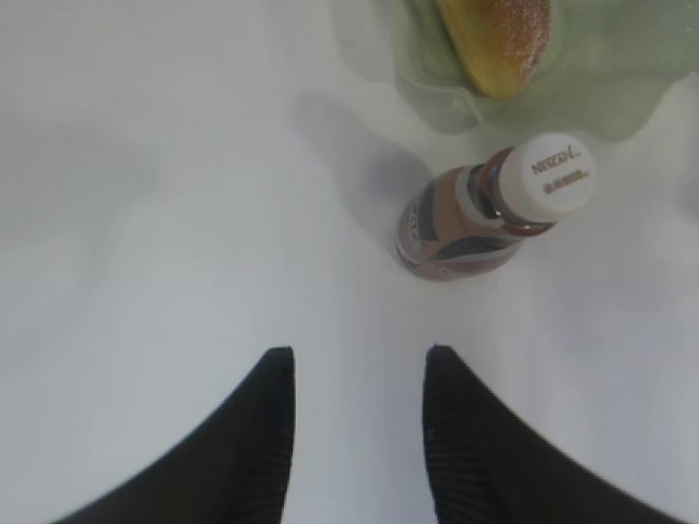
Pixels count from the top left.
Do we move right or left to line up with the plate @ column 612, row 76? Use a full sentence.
The side of the gripper that the plate @ column 612, row 76 is on is the right.
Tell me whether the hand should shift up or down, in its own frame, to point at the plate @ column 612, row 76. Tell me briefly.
Move the gripper up.
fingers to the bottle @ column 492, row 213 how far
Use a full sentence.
The bottle @ column 492, row 213 lies roughly 0.126 meters from the fingertips.
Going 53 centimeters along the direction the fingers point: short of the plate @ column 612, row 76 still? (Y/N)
N
